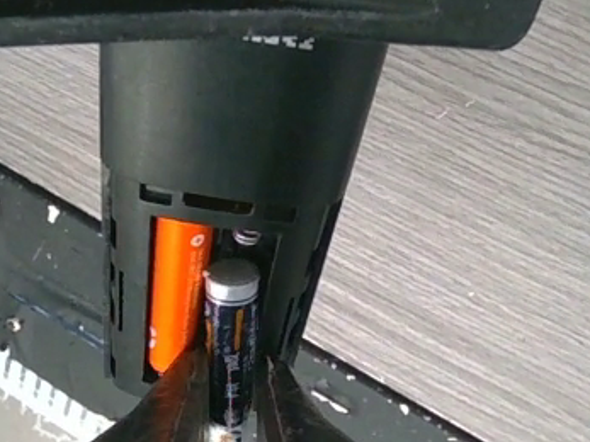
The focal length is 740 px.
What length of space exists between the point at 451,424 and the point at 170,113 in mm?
257

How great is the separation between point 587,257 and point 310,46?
21.6 centimetres

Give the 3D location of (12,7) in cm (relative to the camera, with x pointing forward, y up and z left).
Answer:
(7.7, 2.2, 3.0)

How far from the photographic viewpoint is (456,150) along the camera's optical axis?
0.288m

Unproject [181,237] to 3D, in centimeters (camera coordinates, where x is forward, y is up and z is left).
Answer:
(12.0, -0.3, 1.9)

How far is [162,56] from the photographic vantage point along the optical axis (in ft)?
0.326

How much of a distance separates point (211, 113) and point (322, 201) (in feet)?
0.079

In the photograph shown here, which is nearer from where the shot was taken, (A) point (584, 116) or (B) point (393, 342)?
(A) point (584, 116)

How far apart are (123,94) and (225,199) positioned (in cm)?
2.3

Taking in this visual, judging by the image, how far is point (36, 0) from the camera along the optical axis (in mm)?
78

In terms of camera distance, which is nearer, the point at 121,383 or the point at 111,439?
the point at 111,439

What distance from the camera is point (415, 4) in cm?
8.6

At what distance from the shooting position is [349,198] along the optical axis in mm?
309

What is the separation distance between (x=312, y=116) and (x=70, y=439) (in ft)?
1.166

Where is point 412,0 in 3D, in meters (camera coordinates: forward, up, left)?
(0.086, 0.024, -0.013)

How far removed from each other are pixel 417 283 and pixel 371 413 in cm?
6.8

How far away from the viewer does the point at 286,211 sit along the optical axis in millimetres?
117

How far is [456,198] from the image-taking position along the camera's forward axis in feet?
0.962

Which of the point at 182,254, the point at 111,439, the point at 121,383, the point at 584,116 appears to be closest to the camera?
the point at 111,439

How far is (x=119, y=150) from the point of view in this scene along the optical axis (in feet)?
0.366

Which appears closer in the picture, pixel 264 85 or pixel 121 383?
pixel 264 85

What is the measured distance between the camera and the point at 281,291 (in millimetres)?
129

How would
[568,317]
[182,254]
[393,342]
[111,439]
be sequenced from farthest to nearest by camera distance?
[393,342], [568,317], [182,254], [111,439]
